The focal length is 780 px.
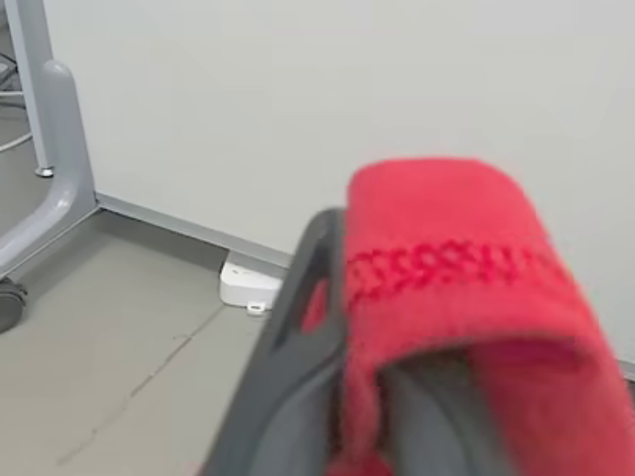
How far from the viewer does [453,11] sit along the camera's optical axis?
598mm

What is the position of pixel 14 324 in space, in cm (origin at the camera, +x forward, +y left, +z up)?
(86.5, 33.0, -9.3)

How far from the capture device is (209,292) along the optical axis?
0.907 metres

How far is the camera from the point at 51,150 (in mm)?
918

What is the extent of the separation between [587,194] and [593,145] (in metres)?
0.046

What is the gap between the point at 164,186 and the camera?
866mm

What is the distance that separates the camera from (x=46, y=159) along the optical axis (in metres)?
1.044

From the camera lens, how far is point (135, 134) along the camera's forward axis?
843mm

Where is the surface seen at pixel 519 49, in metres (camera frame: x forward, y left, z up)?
(0.589, -0.158, 0.149)

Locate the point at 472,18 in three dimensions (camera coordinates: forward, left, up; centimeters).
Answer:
(59.3, -12.2, 17.5)

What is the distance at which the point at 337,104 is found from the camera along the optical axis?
0.697 m

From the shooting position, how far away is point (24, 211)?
40.98 inches

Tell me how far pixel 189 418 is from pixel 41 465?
0.135 metres

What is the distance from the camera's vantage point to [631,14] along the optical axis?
1.757 ft
